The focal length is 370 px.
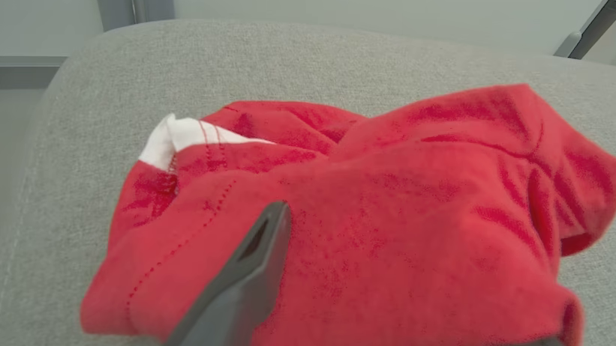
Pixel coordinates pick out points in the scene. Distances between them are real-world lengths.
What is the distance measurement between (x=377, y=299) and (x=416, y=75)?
0.24 meters

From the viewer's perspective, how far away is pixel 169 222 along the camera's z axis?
129mm

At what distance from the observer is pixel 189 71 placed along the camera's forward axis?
0.840 feet

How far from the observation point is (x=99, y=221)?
0.596 feet

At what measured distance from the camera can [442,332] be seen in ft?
0.23

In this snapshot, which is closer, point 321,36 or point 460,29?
point 321,36

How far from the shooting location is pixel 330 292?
3.66 inches

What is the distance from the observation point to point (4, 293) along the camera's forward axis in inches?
6.59

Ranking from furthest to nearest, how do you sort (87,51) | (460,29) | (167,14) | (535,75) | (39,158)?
(460,29) → (167,14) → (535,75) → (87,51) → (39,158)

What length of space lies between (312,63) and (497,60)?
197mm

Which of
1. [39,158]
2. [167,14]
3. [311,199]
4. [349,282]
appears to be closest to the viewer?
[349,282]

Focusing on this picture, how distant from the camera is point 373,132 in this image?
0.12 meters

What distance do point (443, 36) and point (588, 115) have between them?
545 millimetres

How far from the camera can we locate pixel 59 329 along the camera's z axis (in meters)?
0.15

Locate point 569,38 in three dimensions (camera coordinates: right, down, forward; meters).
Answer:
(0.669, -0.348, 0.873)

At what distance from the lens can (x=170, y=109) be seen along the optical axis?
0.23m

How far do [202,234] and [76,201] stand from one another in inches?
4.21

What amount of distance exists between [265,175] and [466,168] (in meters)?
0.07

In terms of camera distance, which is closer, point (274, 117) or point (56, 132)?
point (274, 117)

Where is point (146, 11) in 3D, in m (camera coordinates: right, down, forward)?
(-0.254, -0.256, 0.612)

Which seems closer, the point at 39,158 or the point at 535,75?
the point at 39,158

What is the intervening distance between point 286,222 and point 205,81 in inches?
6.87

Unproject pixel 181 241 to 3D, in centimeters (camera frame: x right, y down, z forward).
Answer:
(-4.0, 2.2, 12.1)
